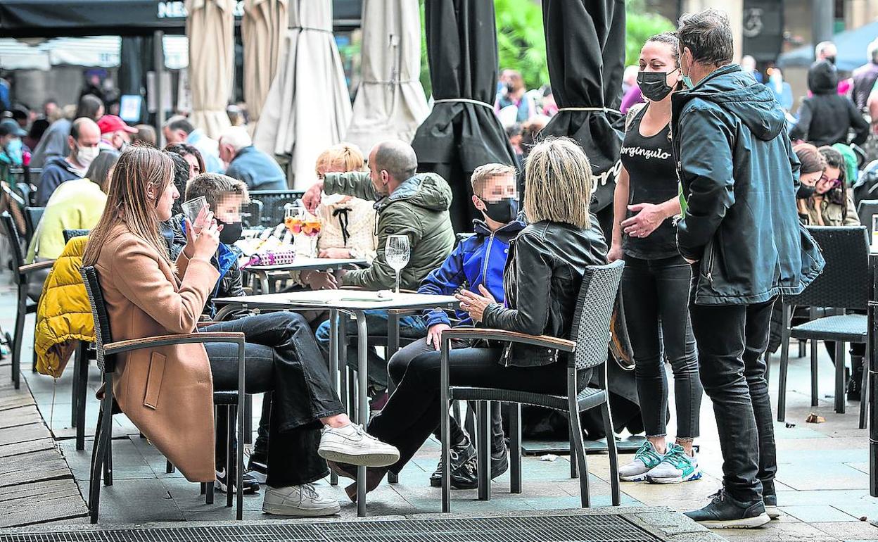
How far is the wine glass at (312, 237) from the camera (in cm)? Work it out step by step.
Opposite edges: (313, 215), (307, 257)
True size: about 23.5 cm
Size in pixels = sqrt((313 - 307)^2 + (257 - 215)^2) = 42 px
Focal length: about 2490 px
Distance from the camera = focal length * true size / size in pixels = 2490 * 23.5 / 42 = 1393.2 cm
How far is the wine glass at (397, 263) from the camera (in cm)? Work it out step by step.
Opposite edges: (397, 234), (397, 292)
True size: about 25.0 cm
Size in pixels = 292 - 234 = 58 px
Distance from the camera = focal length * true size / size in pixels = 2490 * 25.0 / 58 = 1073.3 cm
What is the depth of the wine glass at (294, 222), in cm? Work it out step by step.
Opposite edges: (293, 202), (296, 245)
True size: about 24.3 cm
Size in pixels = sqrt((296 - 293)^2 + (245 - 202)^2) = 43 px
Distance from the camera = focal length * true size / size in pixels = 2490 * 24.3 / 43 = 1407.1 cm
